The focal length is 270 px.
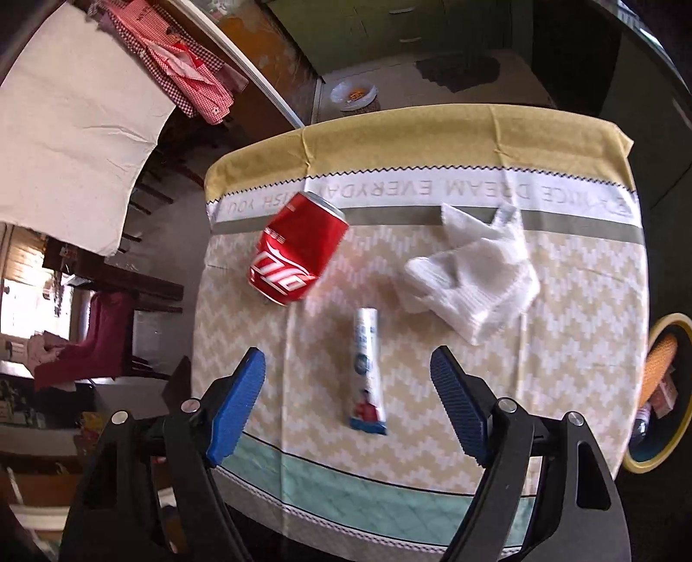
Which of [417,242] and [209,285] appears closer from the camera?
[417,242]

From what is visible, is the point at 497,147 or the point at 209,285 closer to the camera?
the point at 497,147

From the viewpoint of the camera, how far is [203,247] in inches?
57.78

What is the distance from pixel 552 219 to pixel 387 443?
280 mm

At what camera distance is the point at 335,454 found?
0.245m

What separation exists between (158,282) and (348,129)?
1498 millimetres

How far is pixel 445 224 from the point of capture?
0.780 feet

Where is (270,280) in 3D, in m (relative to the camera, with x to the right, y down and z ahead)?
(-0.069, -0.005, 0.249)

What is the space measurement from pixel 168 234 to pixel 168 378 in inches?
42.82

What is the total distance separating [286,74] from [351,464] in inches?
59.49

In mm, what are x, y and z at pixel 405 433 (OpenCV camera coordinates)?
(59, 142, 224)

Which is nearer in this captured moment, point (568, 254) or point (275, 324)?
point (568, 254)

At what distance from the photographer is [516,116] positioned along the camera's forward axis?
0.686ft

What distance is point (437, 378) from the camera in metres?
0.106

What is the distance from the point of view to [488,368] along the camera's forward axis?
0.682 ft

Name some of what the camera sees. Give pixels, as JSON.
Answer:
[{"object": "red checked garment", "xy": [181, 65]}, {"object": "yellow-rimmed bin", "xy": [661, 389]}]

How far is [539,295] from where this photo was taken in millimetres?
200

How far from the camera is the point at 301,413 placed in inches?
10.59
